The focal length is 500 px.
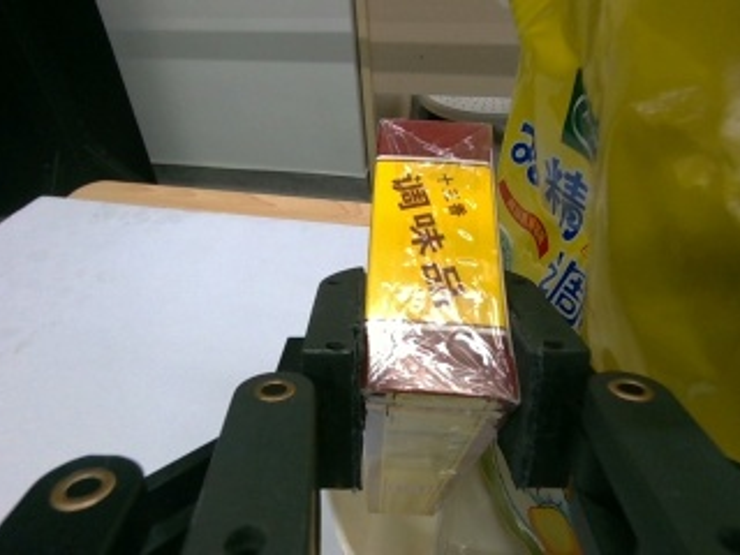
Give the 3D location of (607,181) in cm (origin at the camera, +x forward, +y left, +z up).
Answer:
(10.8, -5.1, 2.1)

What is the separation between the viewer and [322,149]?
146.4 cm

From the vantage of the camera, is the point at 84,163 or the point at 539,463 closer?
the point at 539,463

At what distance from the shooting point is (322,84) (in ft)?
4.377

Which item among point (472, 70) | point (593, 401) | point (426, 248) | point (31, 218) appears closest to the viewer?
point (593, 401)

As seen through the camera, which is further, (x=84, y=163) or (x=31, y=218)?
(x=84, y=163)

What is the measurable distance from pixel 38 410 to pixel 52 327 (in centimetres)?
7.0

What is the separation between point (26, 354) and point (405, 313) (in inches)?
12.64

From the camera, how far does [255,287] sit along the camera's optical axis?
1.139ft

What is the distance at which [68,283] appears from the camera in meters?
0.366

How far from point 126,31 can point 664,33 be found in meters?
1.571

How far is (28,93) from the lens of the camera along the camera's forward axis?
45.58 inches

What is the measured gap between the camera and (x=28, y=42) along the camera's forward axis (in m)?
1.097

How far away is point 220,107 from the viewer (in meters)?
1.437

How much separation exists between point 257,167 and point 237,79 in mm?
266

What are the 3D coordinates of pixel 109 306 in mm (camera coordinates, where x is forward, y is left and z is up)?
(344, 177, -20)

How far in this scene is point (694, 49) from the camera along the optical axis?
9.4 centimetres

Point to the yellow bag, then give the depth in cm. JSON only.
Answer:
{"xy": [699, 209], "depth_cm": 9.8}
